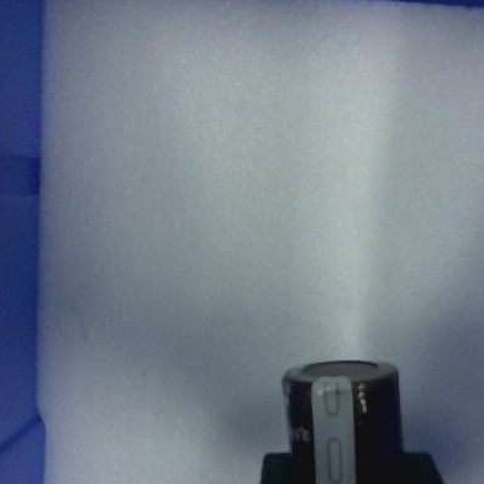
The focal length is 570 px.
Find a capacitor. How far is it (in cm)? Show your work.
Position in the image: (341, 403)
Opposite edges: (295, 470), (401, 464)
Apparent span = sqrt((401 - 295)^2 + (470 - 464)^2) = 106 px
Actual span: about 2.6 cm
Distance from the camera = focal length * actual span / apparent span = 570 * 2.6 / 106 = 14.0 cm
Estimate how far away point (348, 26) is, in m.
0.185
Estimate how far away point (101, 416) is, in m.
0.205
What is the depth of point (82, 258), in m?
0.197
